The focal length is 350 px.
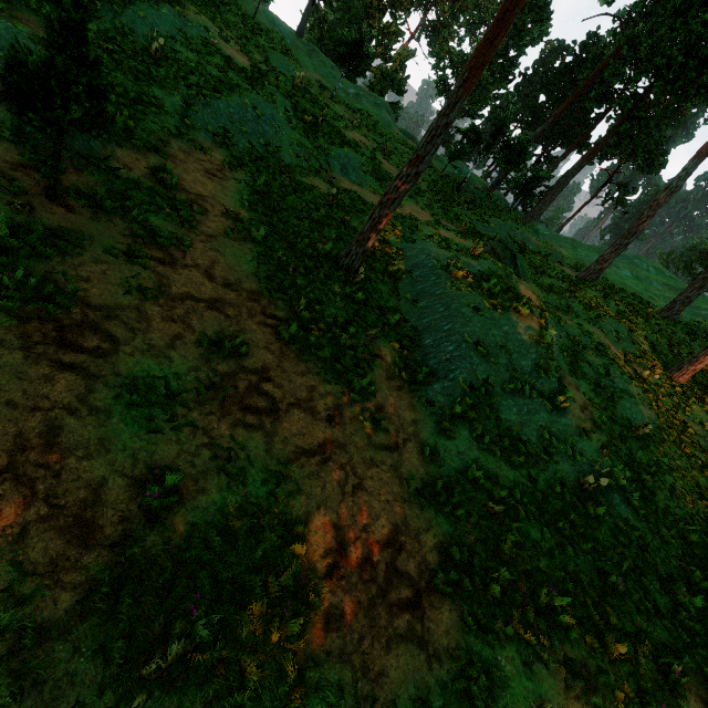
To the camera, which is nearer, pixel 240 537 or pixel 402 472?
pixel 240 537

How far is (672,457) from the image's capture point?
41.6ft

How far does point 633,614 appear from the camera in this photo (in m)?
7.52

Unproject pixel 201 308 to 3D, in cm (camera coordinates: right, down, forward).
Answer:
(-339, -102, 789)

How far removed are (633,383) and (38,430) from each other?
1808cm

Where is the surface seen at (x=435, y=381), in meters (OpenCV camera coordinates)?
(2.42, 0.81, 10.52)

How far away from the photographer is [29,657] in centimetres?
341

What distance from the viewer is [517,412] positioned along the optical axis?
34.0 feet

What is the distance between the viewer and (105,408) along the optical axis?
5.30m

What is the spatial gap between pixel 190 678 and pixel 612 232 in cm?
9662

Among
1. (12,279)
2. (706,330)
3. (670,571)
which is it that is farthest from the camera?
(706,330)

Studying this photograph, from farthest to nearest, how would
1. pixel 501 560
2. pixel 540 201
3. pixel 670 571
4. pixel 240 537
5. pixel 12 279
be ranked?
pixel 540 201 > pixel 670 571 > pixel 501 560 > pixel 12 279 > pixel 240 537

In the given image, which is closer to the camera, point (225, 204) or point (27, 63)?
point (27, 63)

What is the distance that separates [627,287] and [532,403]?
30.4 m

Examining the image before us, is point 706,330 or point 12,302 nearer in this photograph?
point 12,302

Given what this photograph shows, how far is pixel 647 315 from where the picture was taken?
22.6 meters

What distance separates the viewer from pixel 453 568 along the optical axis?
6.87 metres

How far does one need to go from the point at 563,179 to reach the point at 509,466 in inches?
1285

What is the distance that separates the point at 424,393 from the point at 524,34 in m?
65.5

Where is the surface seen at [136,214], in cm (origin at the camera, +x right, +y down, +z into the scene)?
(-525, -338, 855)

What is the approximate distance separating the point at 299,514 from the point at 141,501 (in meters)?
2.42

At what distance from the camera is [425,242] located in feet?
53.6

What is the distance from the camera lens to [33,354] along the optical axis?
17.0ft
